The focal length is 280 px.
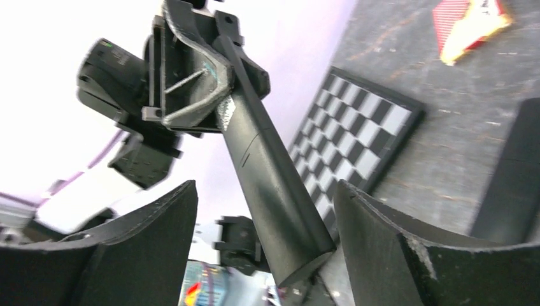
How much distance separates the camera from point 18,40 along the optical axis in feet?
1.956

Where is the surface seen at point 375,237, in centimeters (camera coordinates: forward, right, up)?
(9.3, 3.6, -2.8)

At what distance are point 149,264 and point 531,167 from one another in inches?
11.09

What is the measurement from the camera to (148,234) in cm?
8.8

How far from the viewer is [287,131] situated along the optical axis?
789 millimetres

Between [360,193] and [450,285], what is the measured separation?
2.50 inches

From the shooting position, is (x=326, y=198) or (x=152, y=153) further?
(x=326, y=198)

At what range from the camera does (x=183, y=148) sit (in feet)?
2.419

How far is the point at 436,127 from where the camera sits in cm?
32.6

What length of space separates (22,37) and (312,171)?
27.08 inches

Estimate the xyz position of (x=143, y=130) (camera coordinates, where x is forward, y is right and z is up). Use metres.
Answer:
(0.306, -0.139, 0.026)

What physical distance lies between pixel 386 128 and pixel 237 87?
11.27 inches

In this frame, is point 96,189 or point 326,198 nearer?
point 96,189

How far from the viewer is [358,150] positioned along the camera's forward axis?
0.417m

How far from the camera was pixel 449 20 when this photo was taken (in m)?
0.334

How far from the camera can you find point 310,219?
106 mm

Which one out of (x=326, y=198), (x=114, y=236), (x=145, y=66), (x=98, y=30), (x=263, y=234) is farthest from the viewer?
(x=98, y=30)

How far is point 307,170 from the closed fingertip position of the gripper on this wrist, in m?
0.410

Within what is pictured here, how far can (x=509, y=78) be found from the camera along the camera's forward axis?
0.878ft

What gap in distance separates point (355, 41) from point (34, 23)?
2.281 feet

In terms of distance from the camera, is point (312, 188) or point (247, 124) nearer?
point (247, 124)

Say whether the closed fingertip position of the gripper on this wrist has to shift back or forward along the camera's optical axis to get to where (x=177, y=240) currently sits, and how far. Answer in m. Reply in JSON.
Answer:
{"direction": "back", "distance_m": 0.035}

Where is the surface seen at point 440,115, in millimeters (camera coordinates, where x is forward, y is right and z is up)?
(325, 205, 45)

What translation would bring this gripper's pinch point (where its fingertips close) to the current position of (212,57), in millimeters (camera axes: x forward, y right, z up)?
(12, -32, 74)

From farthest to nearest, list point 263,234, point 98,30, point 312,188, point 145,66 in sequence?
point 98,30 > point 312,188 > point 145,66 > point 263,234

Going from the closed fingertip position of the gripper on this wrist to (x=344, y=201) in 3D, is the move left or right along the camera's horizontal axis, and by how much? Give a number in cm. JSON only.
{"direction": "right", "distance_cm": 3.7}

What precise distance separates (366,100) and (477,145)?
19.3 cm
